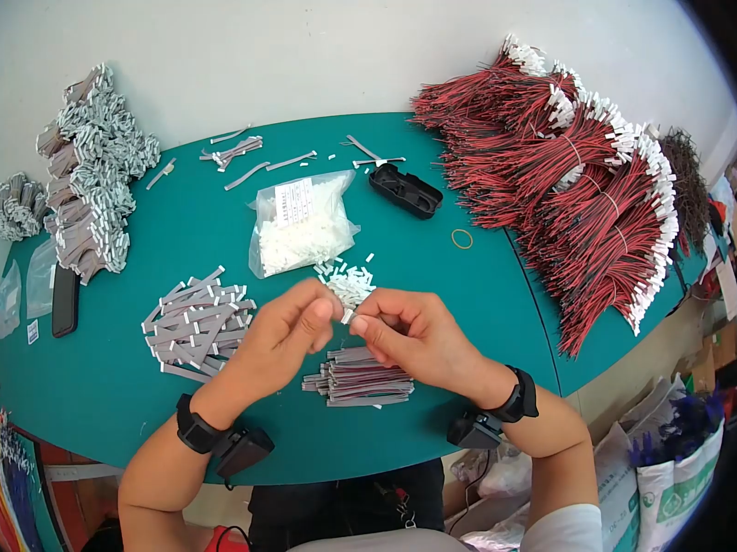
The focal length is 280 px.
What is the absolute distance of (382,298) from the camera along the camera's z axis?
0.760 feet

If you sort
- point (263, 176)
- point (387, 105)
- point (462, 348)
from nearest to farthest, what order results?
point (462, 348) < point (263, 176) < point (387, 105)

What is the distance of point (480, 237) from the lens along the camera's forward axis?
1.308ft

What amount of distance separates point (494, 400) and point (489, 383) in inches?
0.80

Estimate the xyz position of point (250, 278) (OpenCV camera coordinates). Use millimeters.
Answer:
(-148, 4, 335)

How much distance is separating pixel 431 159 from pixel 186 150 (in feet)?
1.56

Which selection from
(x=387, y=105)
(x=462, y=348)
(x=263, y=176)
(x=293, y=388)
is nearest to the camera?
(x=462, y=348)

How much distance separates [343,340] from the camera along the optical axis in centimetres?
31.4

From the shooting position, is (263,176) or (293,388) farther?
(263,176)

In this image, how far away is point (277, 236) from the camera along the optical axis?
32.6cm

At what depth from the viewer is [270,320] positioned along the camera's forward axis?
21.4 centimetres

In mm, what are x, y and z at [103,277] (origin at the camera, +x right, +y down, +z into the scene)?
(-423, 7, 305)

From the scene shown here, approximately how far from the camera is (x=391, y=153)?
45.6 cm

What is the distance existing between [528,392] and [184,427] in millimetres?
313

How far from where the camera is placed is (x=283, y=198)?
1.086 ft

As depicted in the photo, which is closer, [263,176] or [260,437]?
[260,437]

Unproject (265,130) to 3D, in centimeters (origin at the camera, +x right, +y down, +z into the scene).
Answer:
(-19.3, -28.4, 46.9)

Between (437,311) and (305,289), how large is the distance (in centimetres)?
10.9

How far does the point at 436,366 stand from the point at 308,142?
1.387 feet

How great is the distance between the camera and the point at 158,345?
265 mm

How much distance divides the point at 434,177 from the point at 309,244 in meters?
0.24

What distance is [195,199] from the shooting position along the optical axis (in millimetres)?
383
